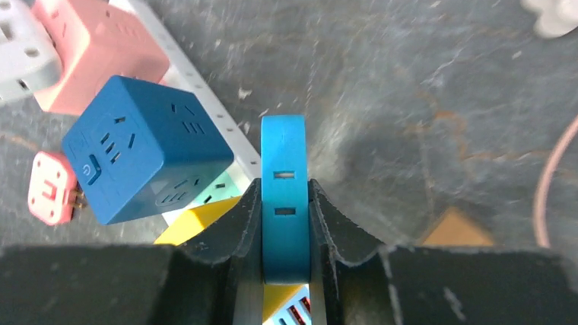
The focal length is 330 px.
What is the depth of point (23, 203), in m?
0.371
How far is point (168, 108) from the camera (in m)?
0.181
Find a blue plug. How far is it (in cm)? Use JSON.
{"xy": [147, 150], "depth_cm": 15.8}
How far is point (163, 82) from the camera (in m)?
0.232
